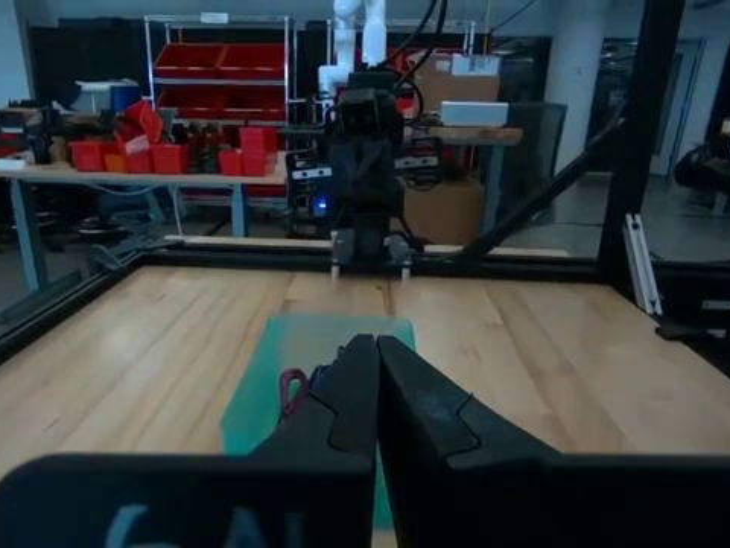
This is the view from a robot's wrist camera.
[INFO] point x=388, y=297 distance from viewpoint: 26.9 inches
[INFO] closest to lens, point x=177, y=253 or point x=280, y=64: Point x=177, y=253
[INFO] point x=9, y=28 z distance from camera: 168.1 inches
